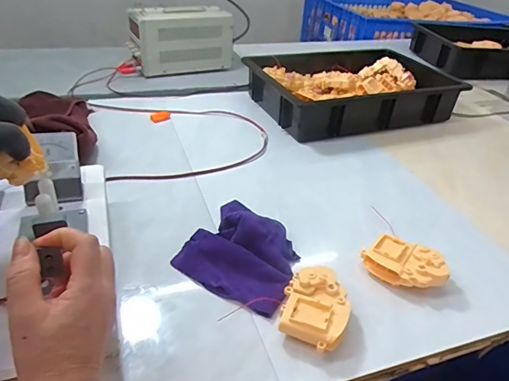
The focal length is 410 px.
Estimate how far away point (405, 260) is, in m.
0.508
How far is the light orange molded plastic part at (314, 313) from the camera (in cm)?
45.8
